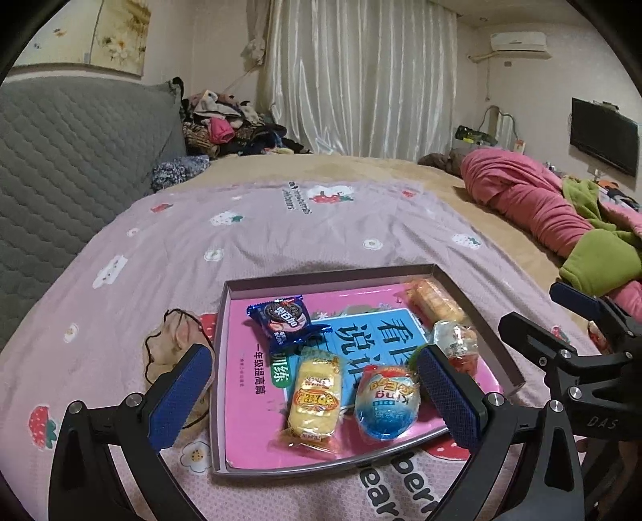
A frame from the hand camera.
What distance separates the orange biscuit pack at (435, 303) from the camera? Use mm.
approx. 283 mm

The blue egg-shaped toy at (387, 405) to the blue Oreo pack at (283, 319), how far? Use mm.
approx. 141 mm

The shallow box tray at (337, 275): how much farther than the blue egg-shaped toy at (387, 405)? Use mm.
approx. 171 mm

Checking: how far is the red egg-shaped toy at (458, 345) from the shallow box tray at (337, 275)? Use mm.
approx. 184 mm

